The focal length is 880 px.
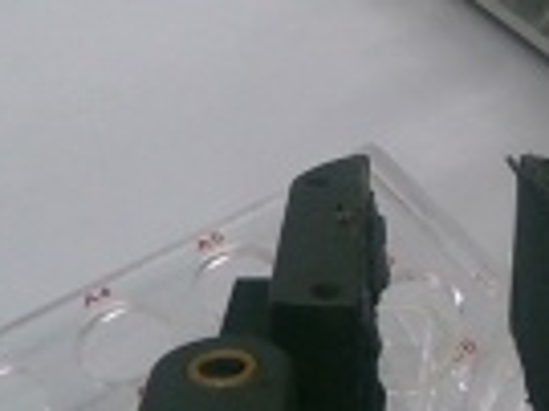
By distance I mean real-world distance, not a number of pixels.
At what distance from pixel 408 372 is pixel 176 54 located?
0.662 feet

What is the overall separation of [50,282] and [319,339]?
197 millimetres

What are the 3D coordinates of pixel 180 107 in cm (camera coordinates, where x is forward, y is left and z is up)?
(30.8, 3.1, 3.3)

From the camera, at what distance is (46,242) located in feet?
0.887

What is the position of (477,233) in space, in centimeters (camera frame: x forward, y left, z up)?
(26.3, -6.2, -0.9)

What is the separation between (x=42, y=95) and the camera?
315 mm

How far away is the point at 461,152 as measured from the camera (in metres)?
0.286

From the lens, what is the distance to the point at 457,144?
289 millimetres

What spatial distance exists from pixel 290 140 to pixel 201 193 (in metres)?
0.036

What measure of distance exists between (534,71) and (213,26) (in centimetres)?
12.1

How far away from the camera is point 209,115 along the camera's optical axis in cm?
30.4

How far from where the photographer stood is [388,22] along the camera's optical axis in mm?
334

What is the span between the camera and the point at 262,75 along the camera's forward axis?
0.317 meters

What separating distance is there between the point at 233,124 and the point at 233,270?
5.30 inches

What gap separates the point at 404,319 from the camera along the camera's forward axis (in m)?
0.161

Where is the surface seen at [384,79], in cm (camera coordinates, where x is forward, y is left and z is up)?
(31.3, -4.0, 4.5)

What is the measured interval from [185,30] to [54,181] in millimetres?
85

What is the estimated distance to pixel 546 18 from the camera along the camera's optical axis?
303 mm
